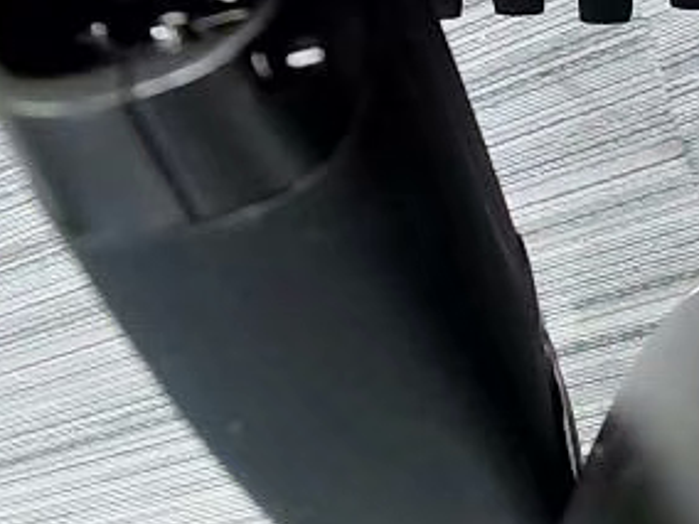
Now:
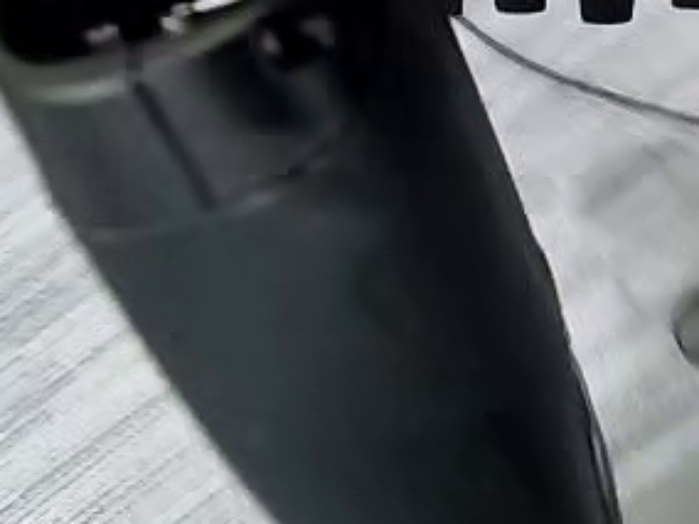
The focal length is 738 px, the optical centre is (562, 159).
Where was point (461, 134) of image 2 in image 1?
on the gripper
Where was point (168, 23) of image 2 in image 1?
on the gripper
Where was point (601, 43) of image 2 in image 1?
out of view
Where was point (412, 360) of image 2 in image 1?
on the gripper
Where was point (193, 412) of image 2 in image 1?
on the gripper
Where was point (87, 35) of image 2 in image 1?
on the gripper
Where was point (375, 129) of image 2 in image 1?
on the gripper
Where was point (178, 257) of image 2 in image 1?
on the gripper
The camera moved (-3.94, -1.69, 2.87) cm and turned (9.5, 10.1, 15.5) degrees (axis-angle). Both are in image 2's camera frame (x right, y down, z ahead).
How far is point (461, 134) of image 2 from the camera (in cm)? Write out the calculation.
In image 1: it moves with the camera, so can't triangulate
Depth ≈ 7.3 cm
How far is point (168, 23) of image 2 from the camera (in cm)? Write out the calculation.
In image 1: it moves with the camera, so can't triangulate
Depth ≈ 5.8 cm
